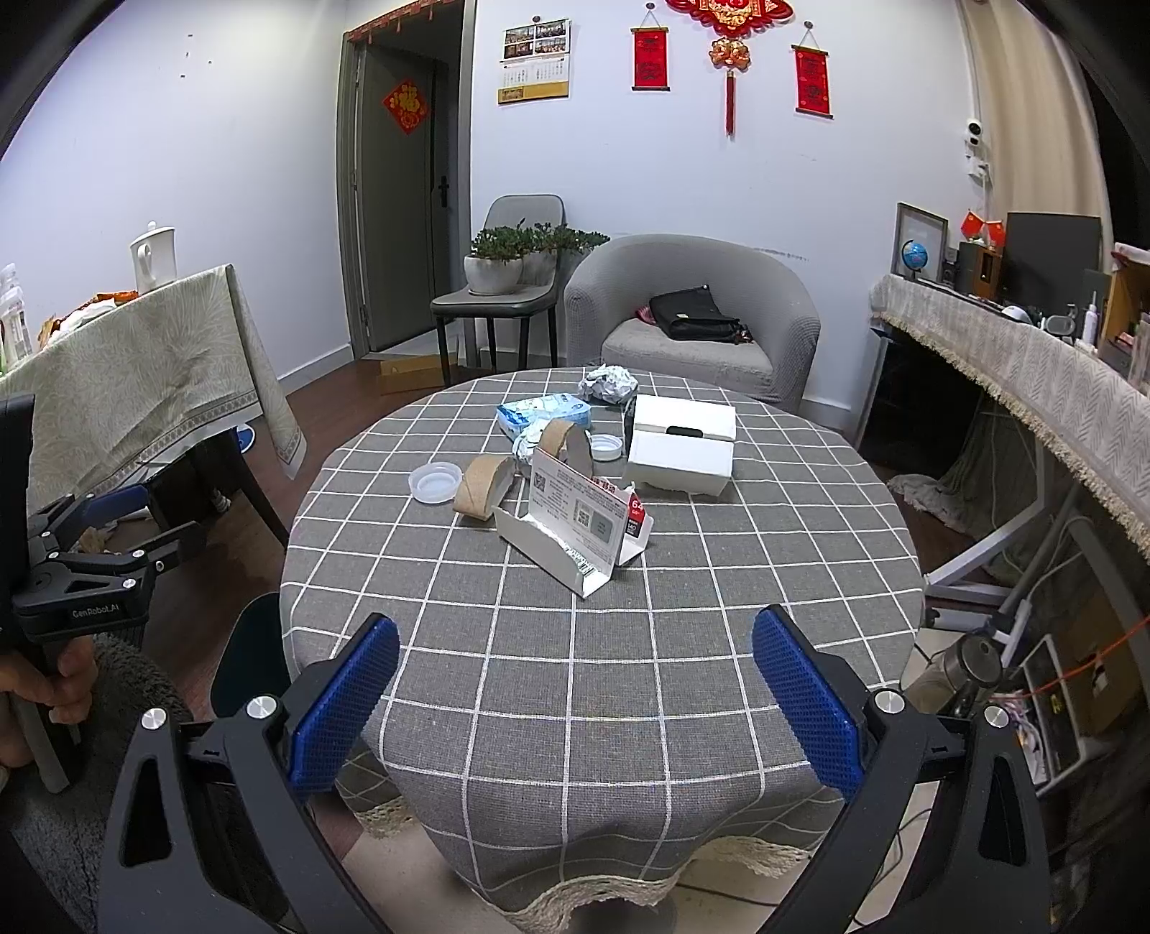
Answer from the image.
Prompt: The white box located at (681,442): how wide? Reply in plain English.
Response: 7.4 cm

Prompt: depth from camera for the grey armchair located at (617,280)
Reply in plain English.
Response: Around 125.8 cm.

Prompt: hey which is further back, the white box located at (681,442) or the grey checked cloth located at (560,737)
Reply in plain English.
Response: The white box is further away.

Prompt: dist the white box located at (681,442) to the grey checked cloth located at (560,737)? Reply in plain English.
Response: approx 21.1 cm

